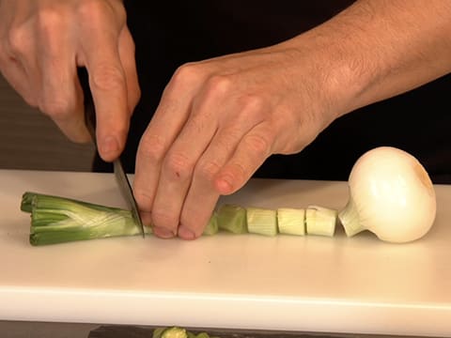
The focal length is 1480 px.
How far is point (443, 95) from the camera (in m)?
1.135
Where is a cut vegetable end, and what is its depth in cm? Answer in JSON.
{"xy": [74, 220], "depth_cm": 92.5}
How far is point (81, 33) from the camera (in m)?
1.000
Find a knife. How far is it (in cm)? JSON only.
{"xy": [117, 161], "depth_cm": 97.0}
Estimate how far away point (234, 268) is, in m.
0.885
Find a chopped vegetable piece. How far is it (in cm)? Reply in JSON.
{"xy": [261, 221], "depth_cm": 93.5}
